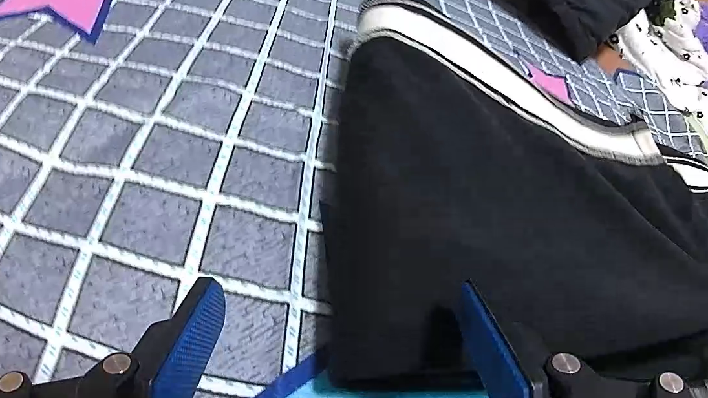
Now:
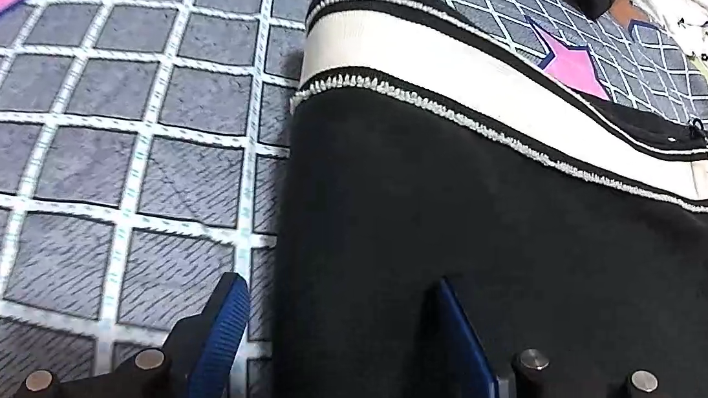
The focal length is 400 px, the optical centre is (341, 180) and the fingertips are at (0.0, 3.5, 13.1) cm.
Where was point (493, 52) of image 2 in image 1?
[485, 50]
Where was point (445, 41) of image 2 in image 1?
[445, 35]
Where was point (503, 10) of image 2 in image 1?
[496, 44]
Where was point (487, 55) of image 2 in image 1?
[481, 50]
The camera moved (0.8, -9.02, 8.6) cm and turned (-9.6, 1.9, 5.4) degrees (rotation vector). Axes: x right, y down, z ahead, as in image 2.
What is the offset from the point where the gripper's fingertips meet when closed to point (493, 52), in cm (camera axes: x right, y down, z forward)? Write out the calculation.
In image 1: (485, 50)
Lens distortion: too large to triangulate
Depth ~ 15.0 cm
Right of the camera ~ 6.3 cm
Down from the camera ~ -5.3 cm
Offset = (right, down, depth) - fingertips = (6.3, -5.3, 15.0) - (0.0, 3.5, 13.1) = (6.3, -8.8, 1.9) cm
Between the fingers? no
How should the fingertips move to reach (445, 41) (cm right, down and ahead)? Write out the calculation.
In image 1: (445, 35)
Lens distortion: too large to triangulate
Depth ~ 14.1 cm
Right of the camera ~ 3.9 cm
Down from the camera ~ -5.3 cm
Offset = (right, down, depth) - fingertips = (3.9, -5.3, 14.1) - (0.0, 3.5, 13.1) = (3.9, -8.8, 1.0) cm
Between the fingers? no
